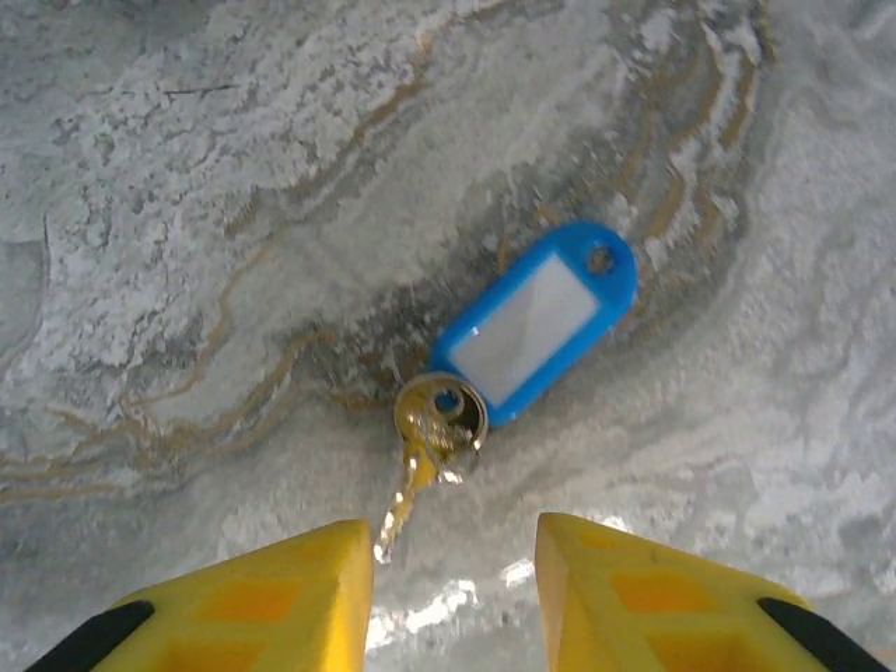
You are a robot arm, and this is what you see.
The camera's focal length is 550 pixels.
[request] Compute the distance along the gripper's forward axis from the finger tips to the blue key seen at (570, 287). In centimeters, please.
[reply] 3.3
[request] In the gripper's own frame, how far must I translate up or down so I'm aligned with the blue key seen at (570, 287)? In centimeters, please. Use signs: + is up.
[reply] +3.4
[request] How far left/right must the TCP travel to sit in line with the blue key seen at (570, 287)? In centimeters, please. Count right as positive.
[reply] +2.3
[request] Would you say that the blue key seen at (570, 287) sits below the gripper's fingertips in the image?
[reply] no
